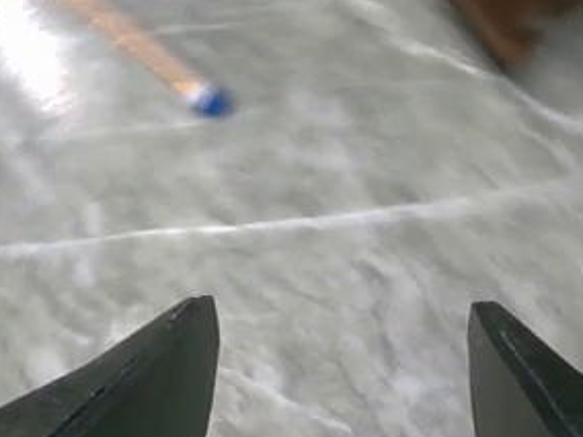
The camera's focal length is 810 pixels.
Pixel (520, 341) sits 4.6 inches from the camera.
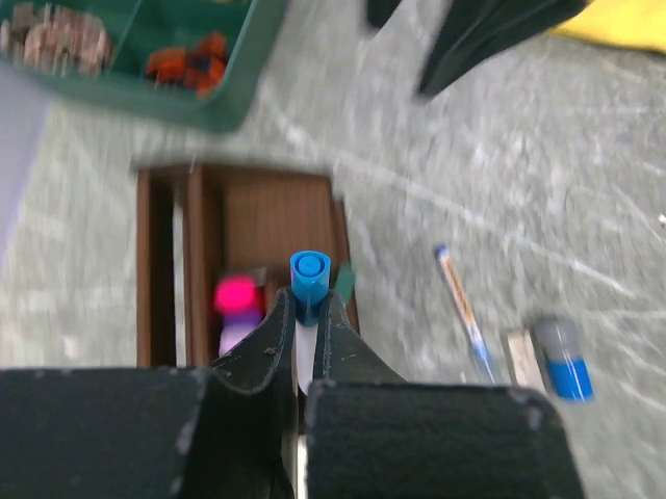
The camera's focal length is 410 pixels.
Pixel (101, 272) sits 15.3 inches from the camera.
